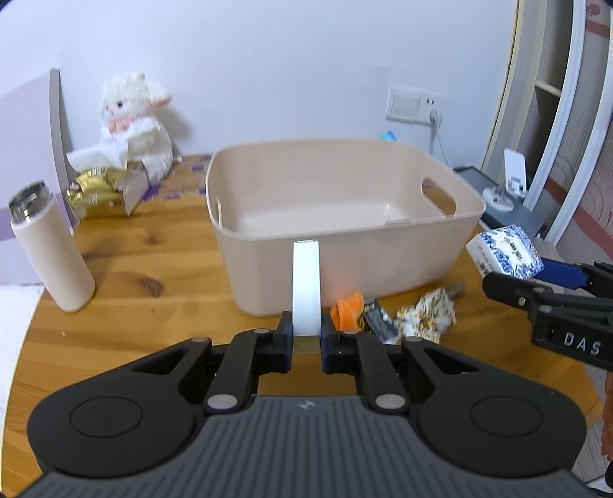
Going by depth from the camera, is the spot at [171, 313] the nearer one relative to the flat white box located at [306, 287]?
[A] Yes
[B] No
B
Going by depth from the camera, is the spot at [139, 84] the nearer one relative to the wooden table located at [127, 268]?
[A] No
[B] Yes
A
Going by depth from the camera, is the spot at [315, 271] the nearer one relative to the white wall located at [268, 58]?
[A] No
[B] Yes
B
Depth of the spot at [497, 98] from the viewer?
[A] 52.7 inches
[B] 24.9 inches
B
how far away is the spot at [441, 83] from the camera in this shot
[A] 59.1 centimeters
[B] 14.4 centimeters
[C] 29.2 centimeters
A
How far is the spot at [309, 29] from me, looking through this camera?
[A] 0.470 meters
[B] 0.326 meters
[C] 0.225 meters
A
